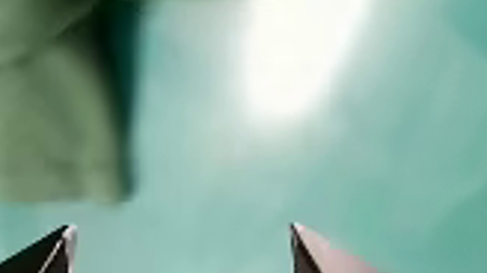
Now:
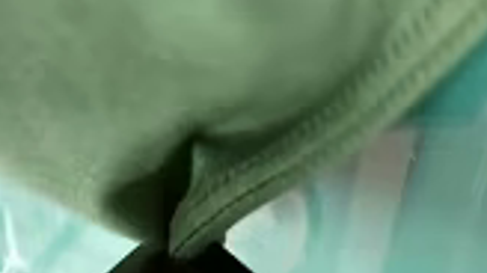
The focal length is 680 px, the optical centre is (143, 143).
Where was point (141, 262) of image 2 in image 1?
on the gripper
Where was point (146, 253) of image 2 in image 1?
on the gripper
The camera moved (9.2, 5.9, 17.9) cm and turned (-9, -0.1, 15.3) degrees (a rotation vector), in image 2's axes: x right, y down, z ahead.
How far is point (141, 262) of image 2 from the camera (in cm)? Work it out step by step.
Same point in image 1: it moves with the camera, so can't triangulate
Depth ≈ 14.2 cm
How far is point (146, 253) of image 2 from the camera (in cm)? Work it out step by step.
Same point in image 1: it moves with the camera, so can't triangulate
Depth ≈ 14.7 cm
